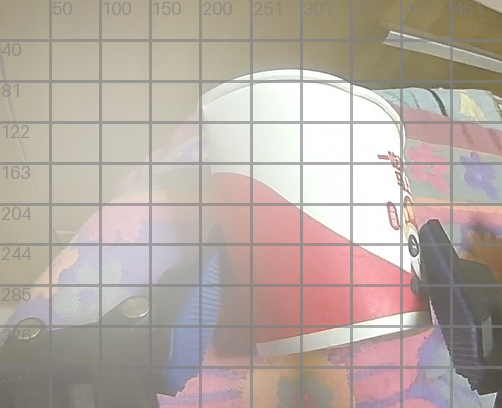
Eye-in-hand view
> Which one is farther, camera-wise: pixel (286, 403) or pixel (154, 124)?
Pixel (154, 124)
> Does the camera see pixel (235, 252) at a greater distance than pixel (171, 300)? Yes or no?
Yes
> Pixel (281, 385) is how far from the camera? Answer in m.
Approx. 0.122 m
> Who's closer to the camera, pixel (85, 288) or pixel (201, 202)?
Pixel (85, 288)
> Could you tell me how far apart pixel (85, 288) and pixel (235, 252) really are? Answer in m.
Approx. 0.055 m
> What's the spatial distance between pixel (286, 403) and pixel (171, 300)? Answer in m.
Approx. 0.060 m
